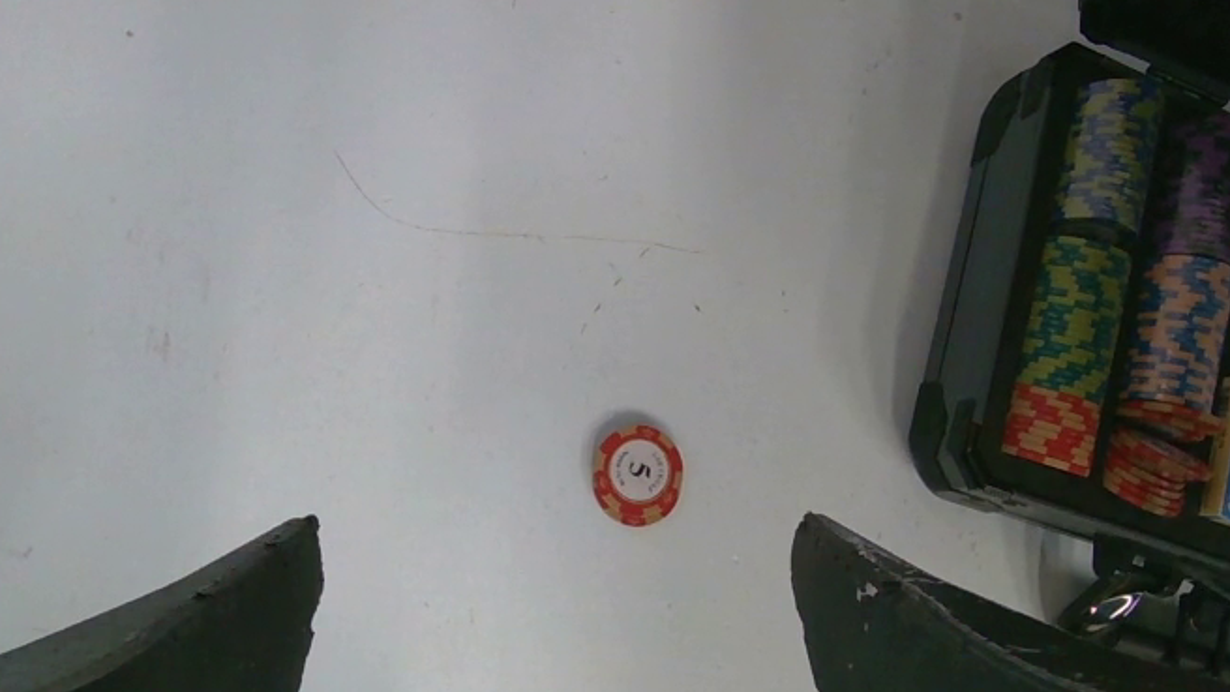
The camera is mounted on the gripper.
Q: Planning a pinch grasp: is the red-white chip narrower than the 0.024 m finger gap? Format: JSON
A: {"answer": false}
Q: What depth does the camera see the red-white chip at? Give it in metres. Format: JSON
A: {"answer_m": 0.352}
